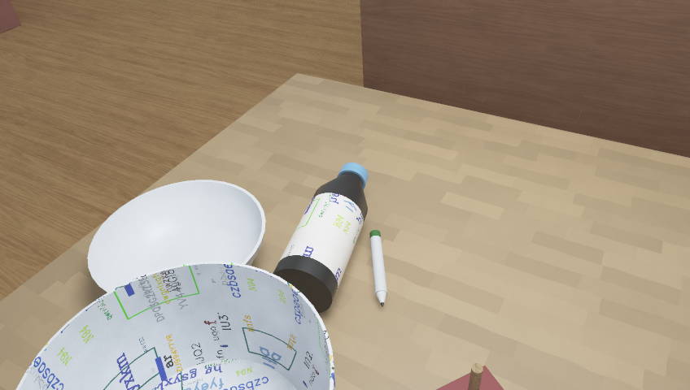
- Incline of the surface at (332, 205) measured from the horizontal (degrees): 8 degrees
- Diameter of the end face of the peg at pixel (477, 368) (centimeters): 0.7 centimetres
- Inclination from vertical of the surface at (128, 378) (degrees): 20 degrees
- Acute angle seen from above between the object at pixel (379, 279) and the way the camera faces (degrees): 1 degree
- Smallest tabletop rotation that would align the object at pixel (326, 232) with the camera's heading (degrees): 20 degrees
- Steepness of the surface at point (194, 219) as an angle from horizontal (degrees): 37 degrees
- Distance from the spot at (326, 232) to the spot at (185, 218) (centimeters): 16.6 centimetres
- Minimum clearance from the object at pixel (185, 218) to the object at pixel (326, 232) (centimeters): 2.1 centimetres
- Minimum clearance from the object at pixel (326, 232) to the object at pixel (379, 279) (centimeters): 1.0 centimetres
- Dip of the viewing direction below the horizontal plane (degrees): 40 degrees
